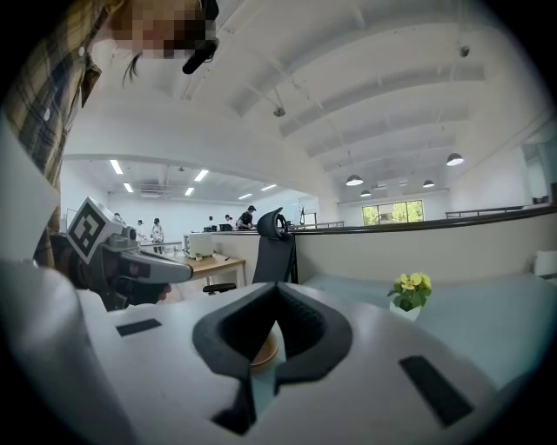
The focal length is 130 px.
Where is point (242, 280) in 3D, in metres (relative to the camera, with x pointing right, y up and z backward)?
(-0.356, -0.589, -1.172)

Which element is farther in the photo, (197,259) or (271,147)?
(271,147)

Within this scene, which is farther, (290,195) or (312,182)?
(290,195)

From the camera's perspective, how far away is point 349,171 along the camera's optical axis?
477.8 cm

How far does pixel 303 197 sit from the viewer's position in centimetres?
549.4

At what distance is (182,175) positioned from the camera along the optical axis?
3.814 meters

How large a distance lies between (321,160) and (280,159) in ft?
6.131

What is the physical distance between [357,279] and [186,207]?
5504mm

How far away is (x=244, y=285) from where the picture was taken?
46.69 inches

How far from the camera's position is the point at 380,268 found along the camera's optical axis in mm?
494

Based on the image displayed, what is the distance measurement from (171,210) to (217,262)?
4469 mm

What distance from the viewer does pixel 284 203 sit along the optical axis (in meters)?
5.514

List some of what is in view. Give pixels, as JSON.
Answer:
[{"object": "bowl", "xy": [262, 353]}]

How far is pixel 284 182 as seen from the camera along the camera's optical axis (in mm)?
3694

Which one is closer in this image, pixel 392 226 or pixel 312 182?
pixel 392 226

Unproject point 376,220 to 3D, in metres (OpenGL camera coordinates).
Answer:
(3.975, -0.045, -4.674)

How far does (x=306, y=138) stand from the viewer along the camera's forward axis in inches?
144.52

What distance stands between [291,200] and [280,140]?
102.01 inches
